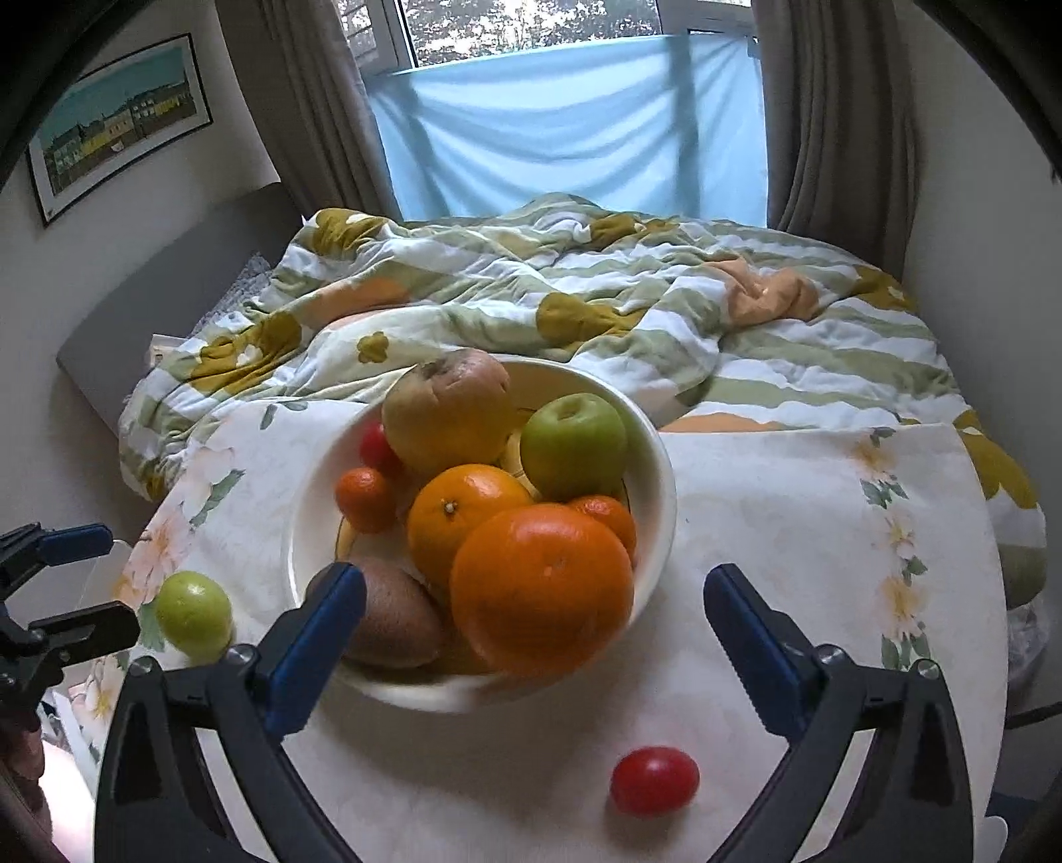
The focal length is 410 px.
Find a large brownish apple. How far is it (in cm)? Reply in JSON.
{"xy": [448, 409], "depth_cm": 18.5}
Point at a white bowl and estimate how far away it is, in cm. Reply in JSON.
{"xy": [658, 476], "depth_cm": 17.4}
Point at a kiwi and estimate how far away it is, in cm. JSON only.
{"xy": [391, 621], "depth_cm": 13.7}
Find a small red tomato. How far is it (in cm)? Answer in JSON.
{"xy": [653, 779], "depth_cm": 10.2}
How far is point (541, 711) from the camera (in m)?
0.147
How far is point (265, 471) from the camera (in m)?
0.278
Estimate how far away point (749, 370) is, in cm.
53.4
